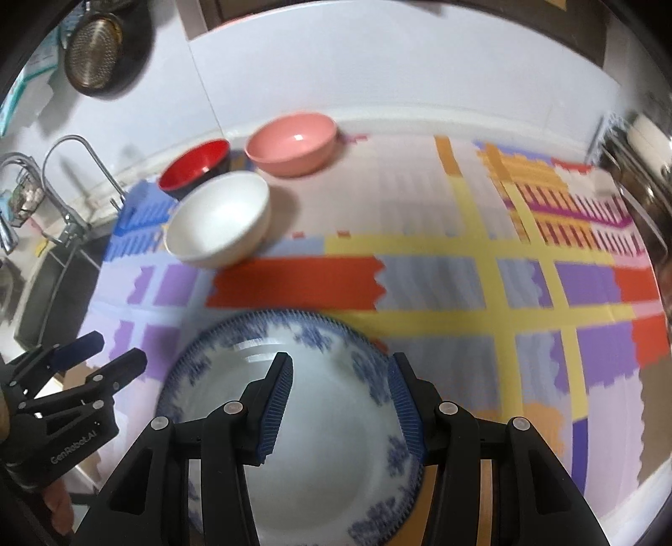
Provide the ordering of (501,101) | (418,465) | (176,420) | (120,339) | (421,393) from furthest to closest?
(501,101) > (120,339) > (176,420) > (418,465) > (421,393)

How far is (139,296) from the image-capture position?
0.26 meters

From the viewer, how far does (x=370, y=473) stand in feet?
0.46

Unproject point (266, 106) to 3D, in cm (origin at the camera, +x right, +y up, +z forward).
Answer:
(-11.4, 28.4, 31.7)

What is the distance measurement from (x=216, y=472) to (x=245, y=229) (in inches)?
7.86

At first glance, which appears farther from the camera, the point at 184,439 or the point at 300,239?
the point at 300,239

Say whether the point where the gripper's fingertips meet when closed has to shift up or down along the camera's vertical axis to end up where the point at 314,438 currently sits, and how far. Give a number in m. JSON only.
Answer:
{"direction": "down", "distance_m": 0.071}

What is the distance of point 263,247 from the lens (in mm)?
269

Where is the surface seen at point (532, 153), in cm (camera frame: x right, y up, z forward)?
(33.5, 23.5, 31.2)

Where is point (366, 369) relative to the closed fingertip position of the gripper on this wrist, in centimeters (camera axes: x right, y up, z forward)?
(1.7, -1.9, 4.3)

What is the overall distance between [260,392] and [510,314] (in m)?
0.22

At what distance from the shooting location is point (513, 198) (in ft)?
0.89

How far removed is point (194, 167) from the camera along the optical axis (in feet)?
1.07

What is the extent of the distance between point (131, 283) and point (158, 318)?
99mm

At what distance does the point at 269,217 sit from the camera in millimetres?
248

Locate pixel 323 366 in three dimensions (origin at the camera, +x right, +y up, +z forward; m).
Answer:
(-0.012, -0.056, 0.183)

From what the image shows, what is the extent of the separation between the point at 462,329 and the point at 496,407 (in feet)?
0.24

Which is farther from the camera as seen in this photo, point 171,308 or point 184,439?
point 171,308

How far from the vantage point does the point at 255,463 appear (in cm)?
6.1

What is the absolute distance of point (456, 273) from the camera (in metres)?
0.23

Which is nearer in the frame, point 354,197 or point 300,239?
point 300,239

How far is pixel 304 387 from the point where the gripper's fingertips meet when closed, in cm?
7.0

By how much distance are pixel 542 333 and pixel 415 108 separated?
34.8cm

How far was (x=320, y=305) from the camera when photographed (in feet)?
0.75

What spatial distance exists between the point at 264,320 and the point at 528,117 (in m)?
0.50

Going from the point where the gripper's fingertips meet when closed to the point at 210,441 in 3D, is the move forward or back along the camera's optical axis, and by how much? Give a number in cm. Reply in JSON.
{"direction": "back", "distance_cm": 7.3}

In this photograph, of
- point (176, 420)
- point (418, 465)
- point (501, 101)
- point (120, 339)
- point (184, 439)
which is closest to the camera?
point (184, 439)
